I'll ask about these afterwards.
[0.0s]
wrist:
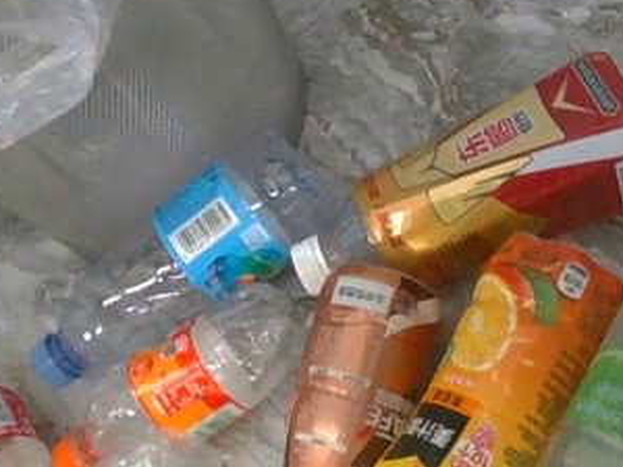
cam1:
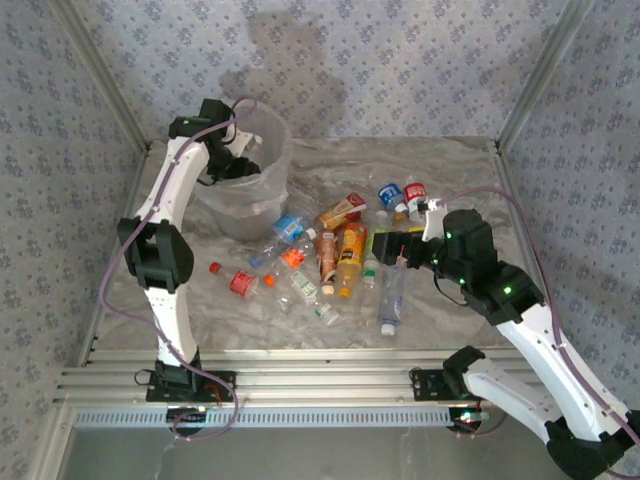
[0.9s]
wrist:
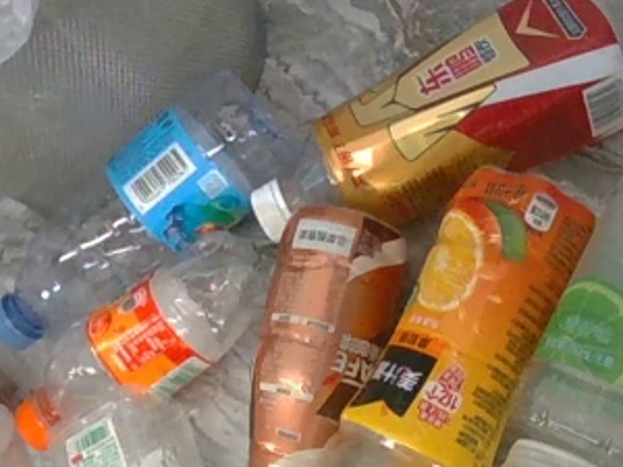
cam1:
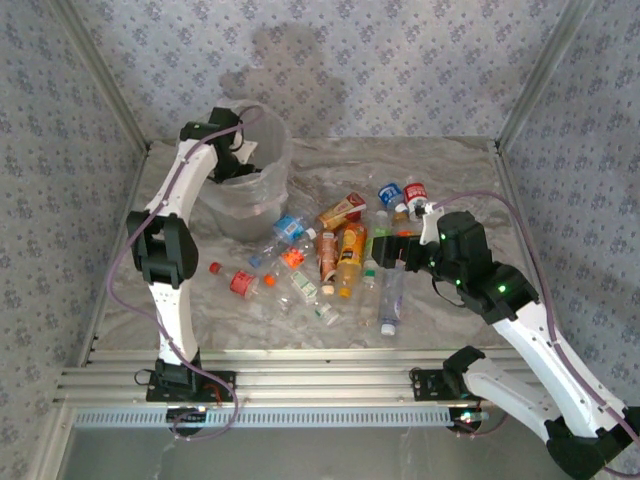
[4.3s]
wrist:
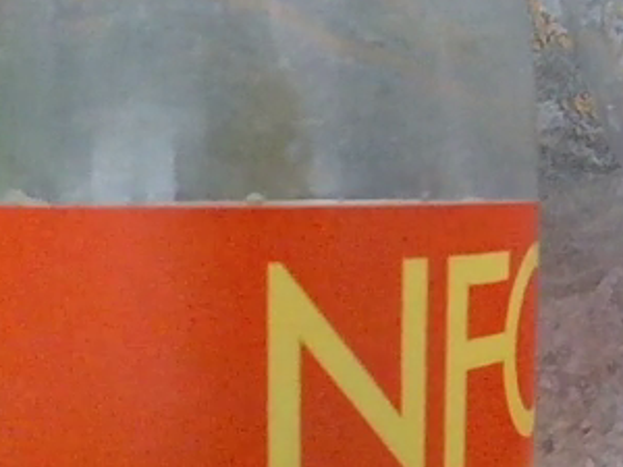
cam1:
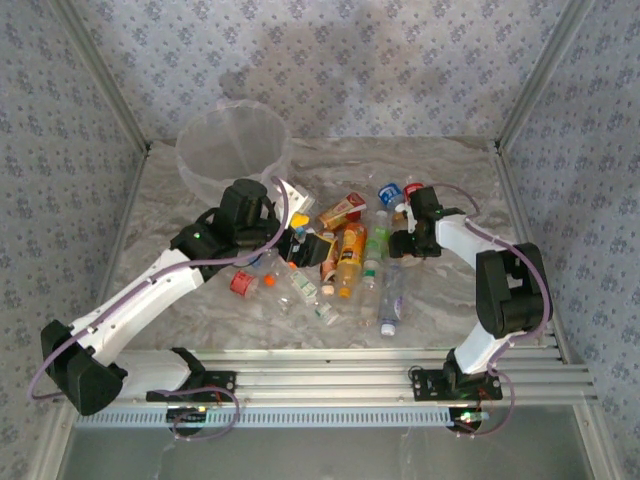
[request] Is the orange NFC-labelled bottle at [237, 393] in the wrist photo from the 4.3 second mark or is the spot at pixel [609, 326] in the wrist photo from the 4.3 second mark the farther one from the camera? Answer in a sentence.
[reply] My answer is the spot at pixel [609, 326] in the wrist photo from the 4.3 second mark.
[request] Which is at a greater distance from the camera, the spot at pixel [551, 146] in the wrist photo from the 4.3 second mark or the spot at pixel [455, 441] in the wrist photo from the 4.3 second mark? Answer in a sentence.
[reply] The spot at pixel [551, 146] in the wrist photo from the 4.3 second mark sits farther back.
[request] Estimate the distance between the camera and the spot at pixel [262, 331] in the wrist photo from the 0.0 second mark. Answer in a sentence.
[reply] That's 39.9 cm.
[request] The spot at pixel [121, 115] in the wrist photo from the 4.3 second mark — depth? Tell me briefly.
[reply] 6.4 cm from the camera.
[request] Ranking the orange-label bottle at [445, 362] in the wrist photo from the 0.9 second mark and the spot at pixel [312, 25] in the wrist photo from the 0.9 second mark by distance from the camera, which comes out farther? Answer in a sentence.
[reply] That would be the spot at pixel [312, 25] in the wrist photo from the 0.9 second mark.
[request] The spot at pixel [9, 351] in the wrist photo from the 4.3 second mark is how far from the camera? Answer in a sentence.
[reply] It's 5.9 cm away.
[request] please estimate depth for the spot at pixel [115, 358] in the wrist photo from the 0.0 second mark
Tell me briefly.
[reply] 45.0 cm, roughly.
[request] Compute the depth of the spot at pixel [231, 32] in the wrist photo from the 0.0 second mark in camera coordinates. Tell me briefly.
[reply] 46.1 cm.
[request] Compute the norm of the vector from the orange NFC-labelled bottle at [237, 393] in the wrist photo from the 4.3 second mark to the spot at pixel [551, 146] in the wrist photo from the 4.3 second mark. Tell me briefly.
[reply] roughly 7.0 cm
